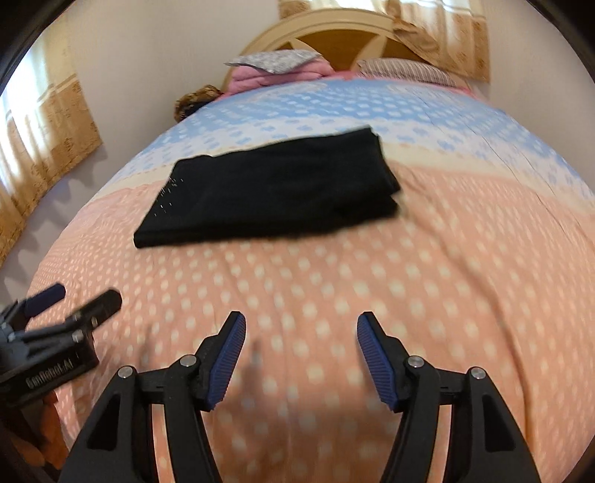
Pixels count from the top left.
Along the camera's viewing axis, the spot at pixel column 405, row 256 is 16 cm out.
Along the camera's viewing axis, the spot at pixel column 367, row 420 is 10 cm out.
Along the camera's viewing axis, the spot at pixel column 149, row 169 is 43 cm out.
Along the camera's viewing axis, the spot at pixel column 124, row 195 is 37 cm out.
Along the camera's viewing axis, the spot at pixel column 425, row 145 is 29 cm out.
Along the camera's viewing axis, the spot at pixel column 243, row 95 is 90 cm out.
